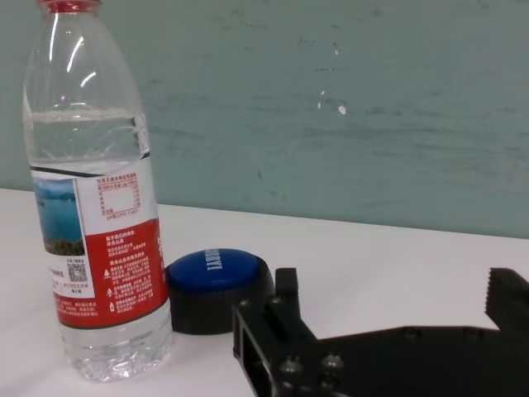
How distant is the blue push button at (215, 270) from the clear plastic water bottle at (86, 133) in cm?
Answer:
13 cm.
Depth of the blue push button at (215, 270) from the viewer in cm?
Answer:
35 cm.
